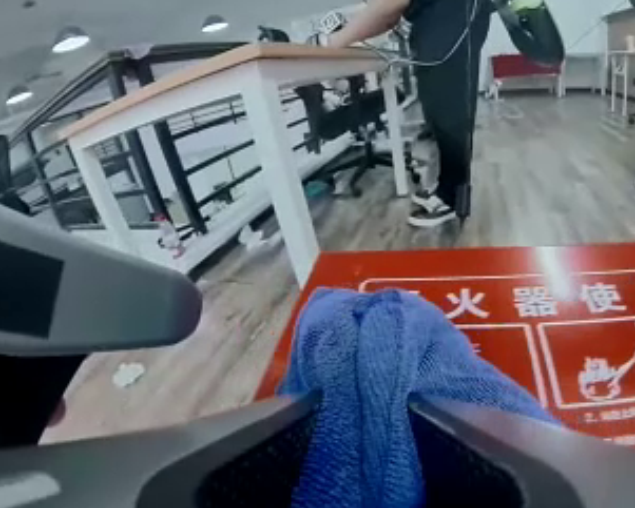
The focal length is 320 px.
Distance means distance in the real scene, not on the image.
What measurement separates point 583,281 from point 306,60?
0.707 metres

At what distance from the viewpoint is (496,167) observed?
176.5 centimetres

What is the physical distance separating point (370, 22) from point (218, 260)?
1.187 metres

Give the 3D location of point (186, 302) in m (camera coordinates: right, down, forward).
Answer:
(-0.045, 0.017, 0.109)

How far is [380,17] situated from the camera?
2.980ft

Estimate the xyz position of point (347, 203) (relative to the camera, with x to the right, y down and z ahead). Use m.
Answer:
(0.161, -0.284, 1.765)

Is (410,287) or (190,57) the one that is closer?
(410,287)

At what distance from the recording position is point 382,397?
94mm

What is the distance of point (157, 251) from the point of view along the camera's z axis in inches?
61.80

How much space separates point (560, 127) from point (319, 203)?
2431mm

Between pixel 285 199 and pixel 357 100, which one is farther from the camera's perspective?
pixel 357 100

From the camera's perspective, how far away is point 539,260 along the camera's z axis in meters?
0.169

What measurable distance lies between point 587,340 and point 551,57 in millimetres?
1387

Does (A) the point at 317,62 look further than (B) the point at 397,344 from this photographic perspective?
Yes

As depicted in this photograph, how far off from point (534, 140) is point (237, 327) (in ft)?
8.352

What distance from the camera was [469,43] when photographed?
3.040 feet

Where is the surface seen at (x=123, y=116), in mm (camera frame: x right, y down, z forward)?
(-478, -321, 696)

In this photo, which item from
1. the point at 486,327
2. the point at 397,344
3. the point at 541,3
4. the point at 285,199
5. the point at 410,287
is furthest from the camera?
the point at 541,3

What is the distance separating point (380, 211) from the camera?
156.9 centimetres

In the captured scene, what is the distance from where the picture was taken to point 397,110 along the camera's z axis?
148.5cm

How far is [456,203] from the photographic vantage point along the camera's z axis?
1248mm

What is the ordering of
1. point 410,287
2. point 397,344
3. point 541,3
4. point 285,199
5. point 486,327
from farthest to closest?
point 541,3 > point 285,199 > point 410,287 > point 486,327 > point 397,344

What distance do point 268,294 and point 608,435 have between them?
3.715ft
